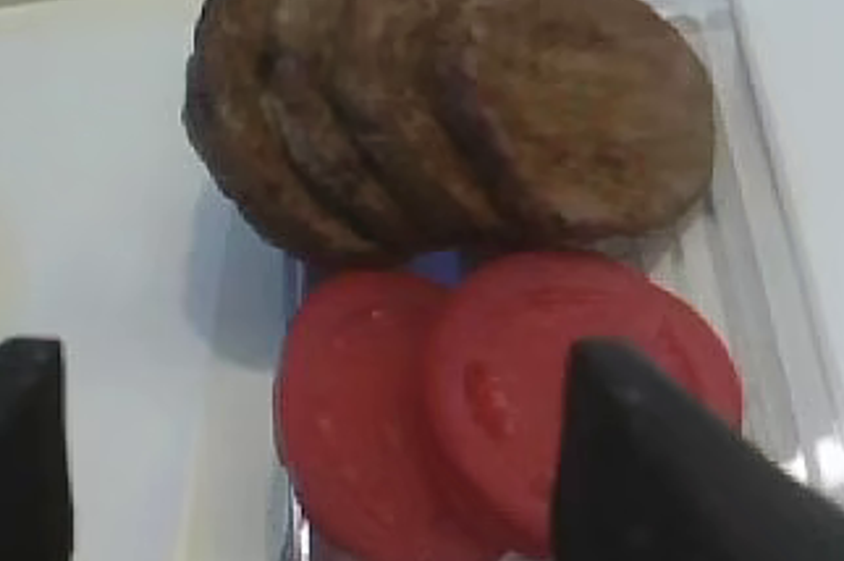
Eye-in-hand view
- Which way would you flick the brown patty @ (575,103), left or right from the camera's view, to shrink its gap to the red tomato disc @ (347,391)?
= left
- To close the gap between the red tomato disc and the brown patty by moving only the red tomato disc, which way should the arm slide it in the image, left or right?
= right
